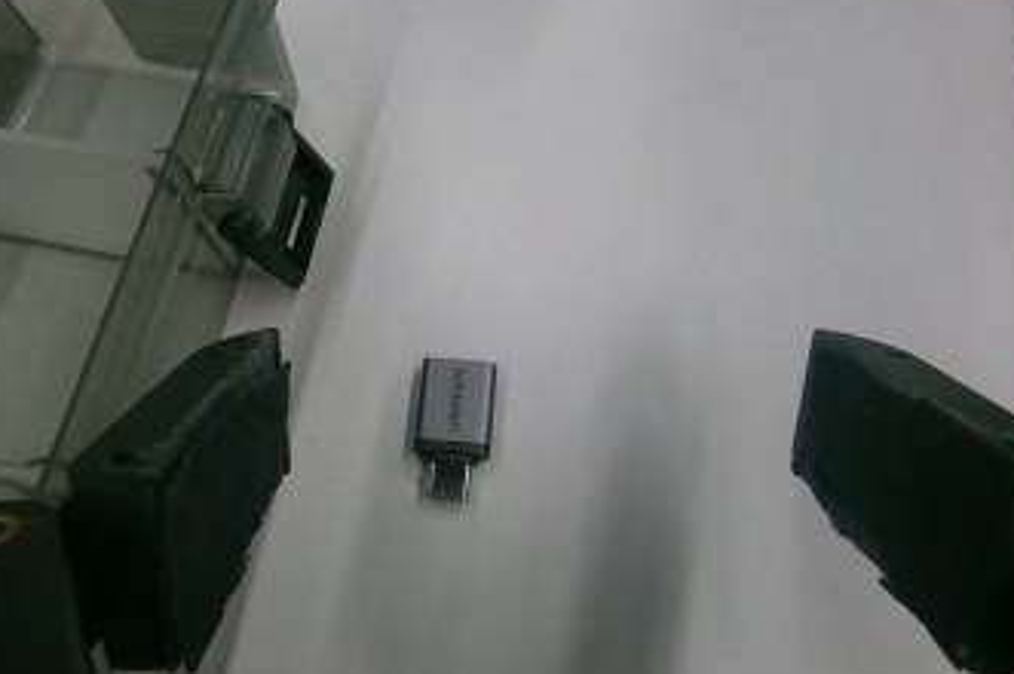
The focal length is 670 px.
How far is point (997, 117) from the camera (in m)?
0.162
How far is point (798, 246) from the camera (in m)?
0.149
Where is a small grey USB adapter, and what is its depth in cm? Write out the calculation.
Location: (457, 381)
Opposite edges: (447, 496), (461, 359)
Apparent span = sqrt((461 - 447)^2 + (496 - 359)^2) = 138 px
True span ≈ 2.6 cm
Depth = focal length * true span / apparent span = 670 * 2.6 / 138 = 12.6 cm
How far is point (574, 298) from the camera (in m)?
0.143
